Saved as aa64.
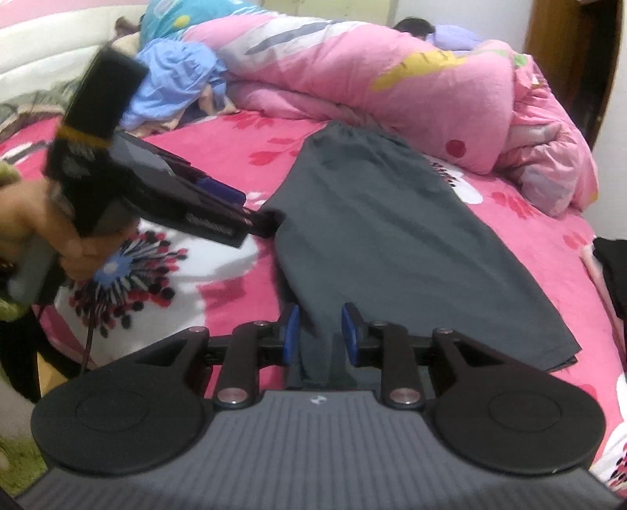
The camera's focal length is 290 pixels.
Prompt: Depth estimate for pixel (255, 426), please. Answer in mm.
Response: about 47 mm

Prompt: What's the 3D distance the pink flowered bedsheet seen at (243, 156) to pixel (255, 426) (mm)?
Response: about 458 mm

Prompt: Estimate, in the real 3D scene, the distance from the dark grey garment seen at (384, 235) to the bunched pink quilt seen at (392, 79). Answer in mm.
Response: about 378 mm

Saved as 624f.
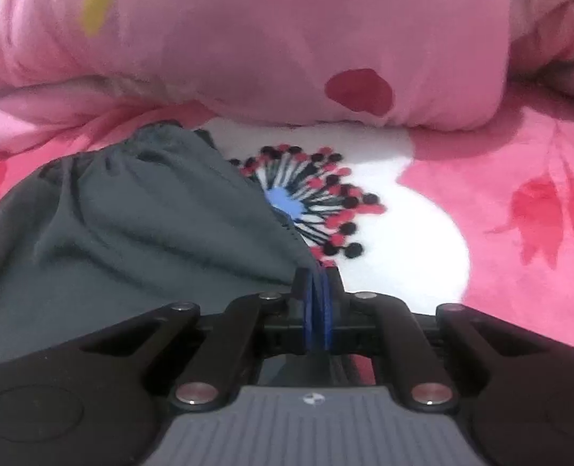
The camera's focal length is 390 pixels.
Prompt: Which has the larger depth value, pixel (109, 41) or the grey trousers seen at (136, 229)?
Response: pixel (109, 41)

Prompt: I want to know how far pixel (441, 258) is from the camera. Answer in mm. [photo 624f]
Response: about 198 mm

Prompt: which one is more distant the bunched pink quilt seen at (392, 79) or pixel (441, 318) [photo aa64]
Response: the bunched pink quilt seen at (392, 79)

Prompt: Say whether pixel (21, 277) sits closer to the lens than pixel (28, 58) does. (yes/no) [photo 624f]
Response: yes

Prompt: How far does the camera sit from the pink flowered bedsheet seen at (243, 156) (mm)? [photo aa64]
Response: about 456 mm

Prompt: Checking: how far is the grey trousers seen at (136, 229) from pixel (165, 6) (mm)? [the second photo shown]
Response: about 146 mm

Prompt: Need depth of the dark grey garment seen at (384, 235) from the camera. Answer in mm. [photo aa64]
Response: about 298 mm

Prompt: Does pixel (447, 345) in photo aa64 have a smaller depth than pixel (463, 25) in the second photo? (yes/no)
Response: yes

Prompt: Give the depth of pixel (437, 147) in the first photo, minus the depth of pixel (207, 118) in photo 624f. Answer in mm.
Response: 210 mm

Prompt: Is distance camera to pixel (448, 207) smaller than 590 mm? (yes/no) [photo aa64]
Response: yes

